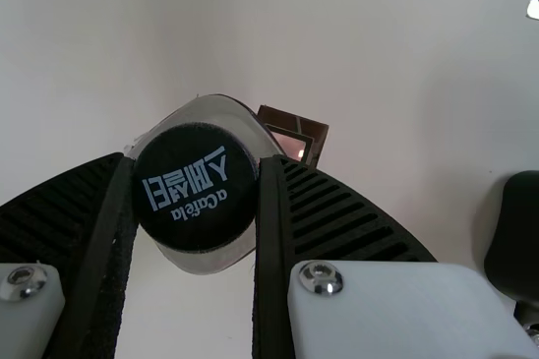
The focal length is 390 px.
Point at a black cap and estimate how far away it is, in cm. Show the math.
Position in the image: (195, 174)
Edge pixels: (195, 123), (195, 252)
Size in the image = 252 - 123 = 129 px
Actual size ≈ 3.9 cm
Distance = focal length * actual size / size in the image = 390 * 3.9 / 129 = 11.8 cm
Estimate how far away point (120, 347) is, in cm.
31.3
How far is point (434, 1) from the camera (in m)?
0.316
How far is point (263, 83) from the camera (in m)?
0.327
